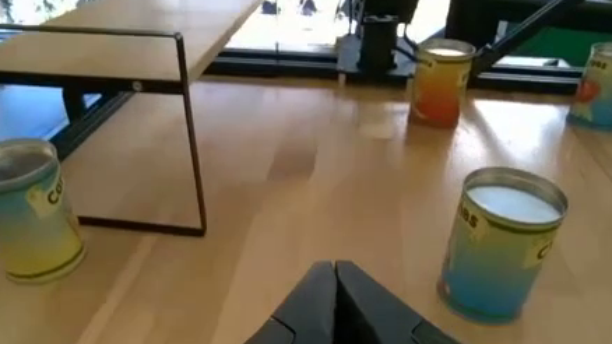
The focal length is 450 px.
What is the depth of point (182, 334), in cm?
32.6
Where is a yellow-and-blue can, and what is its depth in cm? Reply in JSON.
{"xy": [502, 242], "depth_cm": 29.2}
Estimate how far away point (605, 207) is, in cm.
45.8
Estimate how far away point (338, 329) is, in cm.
8.7
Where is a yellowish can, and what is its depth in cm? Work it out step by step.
Position in the image: (21, 209)
Endpoints: (0, 141), (43, 282)
Span in pixels = √((43 - 0)² + (282 - 141)²) = 147 px
True span ≈ 11.6 cm
Depth = focal length · true span / span in pixels = 450 · 11.6 / 147 = 35.5 cm
